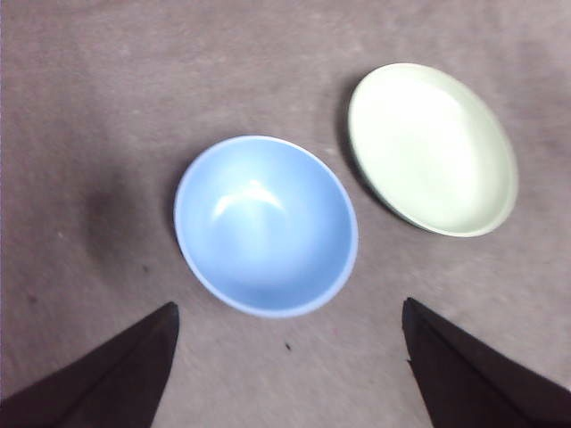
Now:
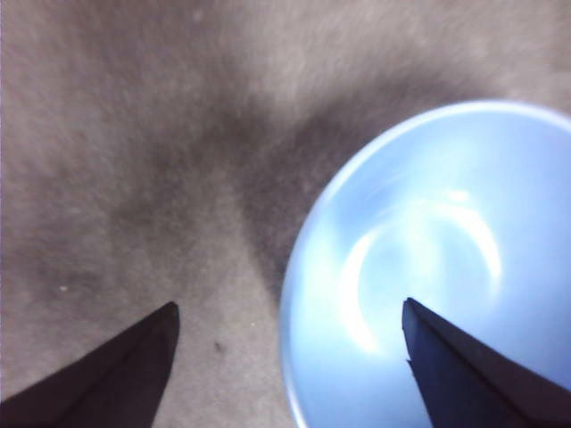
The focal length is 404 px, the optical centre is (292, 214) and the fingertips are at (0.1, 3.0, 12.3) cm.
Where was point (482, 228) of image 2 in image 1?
[275, 202]
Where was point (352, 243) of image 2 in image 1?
[210, 209]
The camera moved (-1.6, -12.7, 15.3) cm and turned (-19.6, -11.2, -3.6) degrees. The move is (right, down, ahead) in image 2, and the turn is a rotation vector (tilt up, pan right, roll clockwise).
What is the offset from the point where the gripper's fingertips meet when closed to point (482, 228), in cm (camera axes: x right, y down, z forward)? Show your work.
In image 1: (275, 202)
Lens distortion: small
Without the rotation = (275, 202) rotated by (19.6, 11.2, 3.6) degrees = (362, 57)
Disparity in y = 57 - 228 = -171 px
Pixels from centre = 57 - 214 = -157 px
Depth = (focal length × move down - pixels from centre × move ahead) / disparity = (404 × (-12.7) - (-157) × 15.3) / (-171) = (-5130.8 - (-2402.1)) / (-171) = -2728.7 / (-171) = 16.0 cm
Right of the camera = (x - centre x) × depth / focal length = (482 - 292) × 16.0 / 404 = 7.5 cm
Down from the camera = (y - centre y) × depth / focal length = (228 - 214) × 16.0 / 404 = 0.6 cm
Offset = (right, down, depth) - fingertips = (7.5, 0.6, 16.0) - (0.1, 3.0, 12.3) = (7.4, -2.4, 3.7) cm
If I closed now, would that point be between the fingertips? no
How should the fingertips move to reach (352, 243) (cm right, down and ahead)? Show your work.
In image 1: (210, 209)
Lens distortion: small
Without the rotation = (210, 209) rotated by (19.6, 11.2, 3.6) degrees = (293, 63)
Disparity in y = 63 - 243 = -180 px
Pixels from centre = 63 - 214 = -151 px
Depth = (focal length × move down - pixels from centre × move ahead) / disparity = (404 × (-12.7) - (-151) × 15.3) / (-180) = (-5130.8 - (-2310.3)) / (-180) = -2820.5 / (-180) = 15.7 cm
Right of the camera = (x - centre x) × depth / focal length = (352 - 292) × 15.7 / 404 = 2.3 cm
Down from the camera = (y - centre y) × depth / focal length = (243 - 214) × 15.7 / 404 = 1.1 cm
Offset = (right, down, depth) - fingertips = (2.3, 1.1, 15.7) - (0.1, 3.0, 12.3) = (2.2, -1.9, 3.4) cm
If I closed now, would that point be between the fingertips? no
